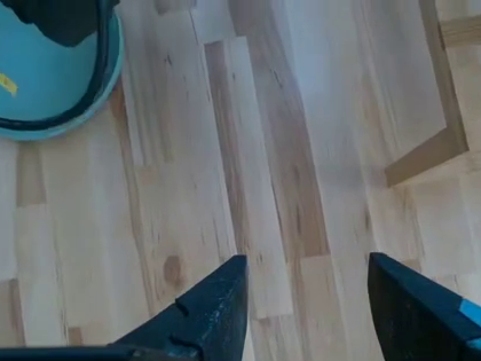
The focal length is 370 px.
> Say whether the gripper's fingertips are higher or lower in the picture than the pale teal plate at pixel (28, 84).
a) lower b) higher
a
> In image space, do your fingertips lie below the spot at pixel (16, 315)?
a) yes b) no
b
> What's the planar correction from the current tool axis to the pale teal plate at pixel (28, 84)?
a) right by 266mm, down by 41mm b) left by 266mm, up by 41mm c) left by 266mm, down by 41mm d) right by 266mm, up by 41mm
b
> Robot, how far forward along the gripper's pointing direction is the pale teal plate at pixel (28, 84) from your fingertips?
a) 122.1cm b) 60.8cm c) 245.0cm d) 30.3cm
d
